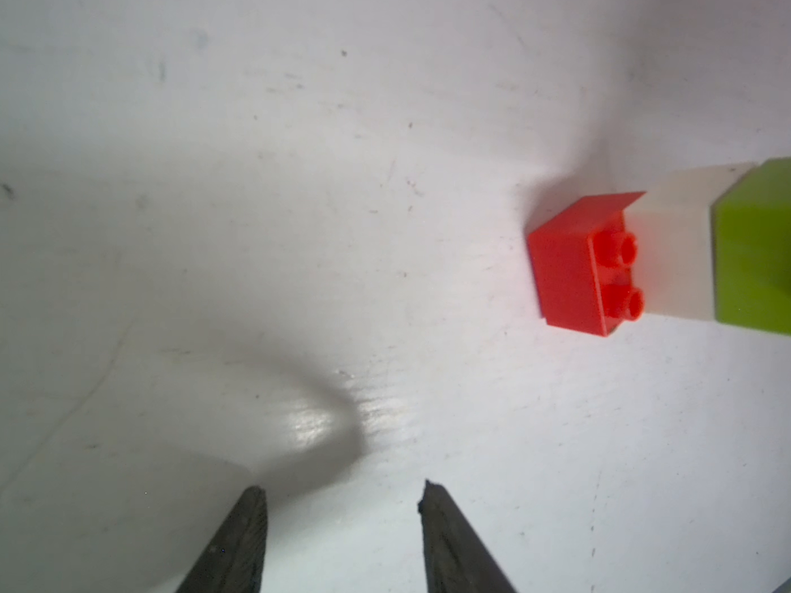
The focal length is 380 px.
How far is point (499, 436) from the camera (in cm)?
12.7
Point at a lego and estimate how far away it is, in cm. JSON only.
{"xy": [585, 248], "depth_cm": 10.3}
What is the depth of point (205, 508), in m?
0.09
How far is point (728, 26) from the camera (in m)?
0.14
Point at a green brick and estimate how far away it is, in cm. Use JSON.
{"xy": [777, 216], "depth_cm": 8.1}
